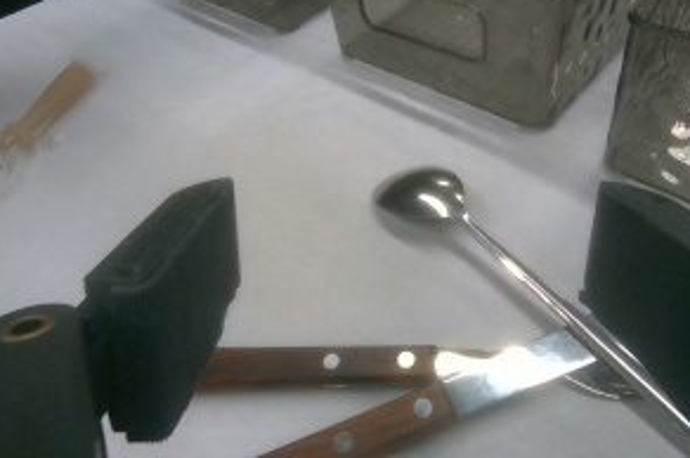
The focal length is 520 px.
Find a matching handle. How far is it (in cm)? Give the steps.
Location: (242, 369)
Endpoints: (317, 349), (318, 386)
Apparent span = √((318 - 317)² + (386 - 349)²) = 37 px
Physical span ≈ 1.3 cm
Distance from the camera = focal length · physical span / apparent span = 520 · 1.3 / 37 = 18.3 cm
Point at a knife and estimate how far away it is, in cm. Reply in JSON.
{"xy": [476, 381], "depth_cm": 17.1}
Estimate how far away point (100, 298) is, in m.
0.063
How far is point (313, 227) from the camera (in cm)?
24.1
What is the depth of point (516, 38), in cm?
23.2
